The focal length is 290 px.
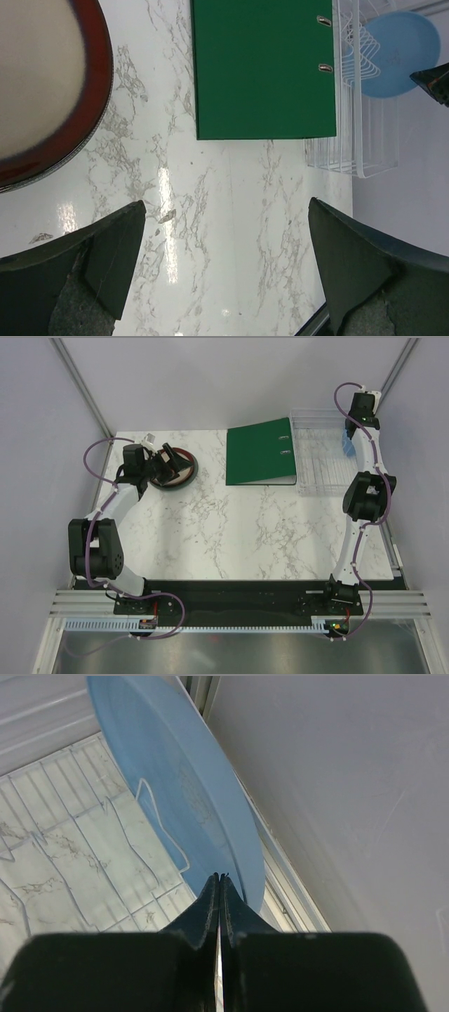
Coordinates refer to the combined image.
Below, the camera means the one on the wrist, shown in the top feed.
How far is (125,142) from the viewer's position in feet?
0.943

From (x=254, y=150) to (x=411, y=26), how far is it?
1.678ft

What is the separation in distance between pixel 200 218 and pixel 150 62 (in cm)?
19.5

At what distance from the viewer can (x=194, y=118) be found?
14.00 inches

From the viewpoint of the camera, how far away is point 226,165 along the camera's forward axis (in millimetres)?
402

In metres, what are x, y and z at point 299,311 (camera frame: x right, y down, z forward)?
(0.151, 0.291, 0.564)

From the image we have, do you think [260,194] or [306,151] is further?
[306,151]

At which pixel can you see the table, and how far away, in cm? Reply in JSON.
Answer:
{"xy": [231, 234], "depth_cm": 41.0}

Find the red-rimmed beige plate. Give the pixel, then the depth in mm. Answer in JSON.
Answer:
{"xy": [36, 89], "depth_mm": 208}

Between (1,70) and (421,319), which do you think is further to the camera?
(1,70)

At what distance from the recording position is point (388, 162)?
2.602 feet

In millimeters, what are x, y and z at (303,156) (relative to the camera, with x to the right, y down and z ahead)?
(160, -23, 573)

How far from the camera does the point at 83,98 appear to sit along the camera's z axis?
0.223m

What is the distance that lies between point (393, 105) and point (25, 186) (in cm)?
85.0

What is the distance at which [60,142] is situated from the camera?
0.670 ft

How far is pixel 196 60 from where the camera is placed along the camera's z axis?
353 mm

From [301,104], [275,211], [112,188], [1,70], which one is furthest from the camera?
[275,211]

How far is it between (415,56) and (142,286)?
73.0 centimetres

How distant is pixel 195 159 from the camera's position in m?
0.357
